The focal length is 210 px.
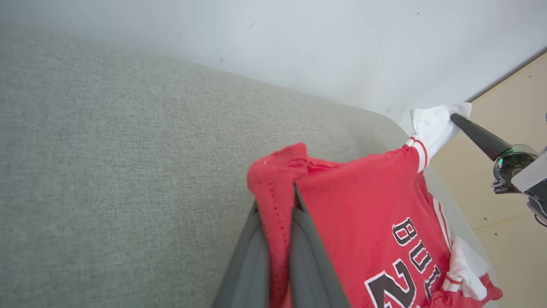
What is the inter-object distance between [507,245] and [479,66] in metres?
0.823

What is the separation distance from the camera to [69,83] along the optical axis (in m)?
0.148

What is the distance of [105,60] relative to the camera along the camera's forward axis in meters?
0.184

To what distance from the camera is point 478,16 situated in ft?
1.911

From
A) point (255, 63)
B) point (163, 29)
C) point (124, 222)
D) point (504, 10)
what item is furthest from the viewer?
point (504, 10)

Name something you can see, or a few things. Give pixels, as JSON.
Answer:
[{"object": "red hem", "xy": [273, 180]}]

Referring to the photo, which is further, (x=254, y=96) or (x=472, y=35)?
(x=472, y=35)

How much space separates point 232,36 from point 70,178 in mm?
392

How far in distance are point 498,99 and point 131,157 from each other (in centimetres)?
144.7

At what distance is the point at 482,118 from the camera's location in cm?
101.3

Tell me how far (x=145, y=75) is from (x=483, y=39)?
1.008m

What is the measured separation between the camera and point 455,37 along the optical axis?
63.0 centimetres

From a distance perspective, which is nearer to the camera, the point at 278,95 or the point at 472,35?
the point at 278,95

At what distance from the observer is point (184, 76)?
0.737 feet

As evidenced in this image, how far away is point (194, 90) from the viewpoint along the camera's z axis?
21.5 cm

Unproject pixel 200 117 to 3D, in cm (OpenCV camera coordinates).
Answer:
(-6.7, -2.7, 19.2)

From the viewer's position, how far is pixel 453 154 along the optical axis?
3.751 ft

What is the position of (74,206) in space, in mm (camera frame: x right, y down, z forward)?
(-104, 31, 104)
